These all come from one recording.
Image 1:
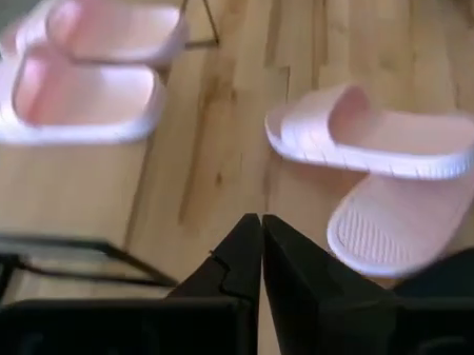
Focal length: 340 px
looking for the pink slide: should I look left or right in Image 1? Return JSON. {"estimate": "right"}
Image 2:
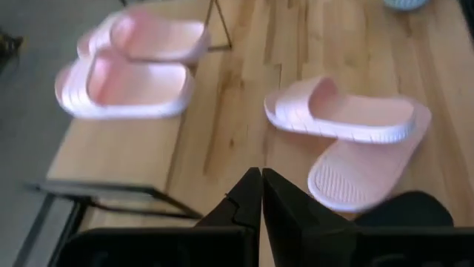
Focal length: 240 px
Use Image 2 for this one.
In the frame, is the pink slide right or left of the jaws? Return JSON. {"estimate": "right"}
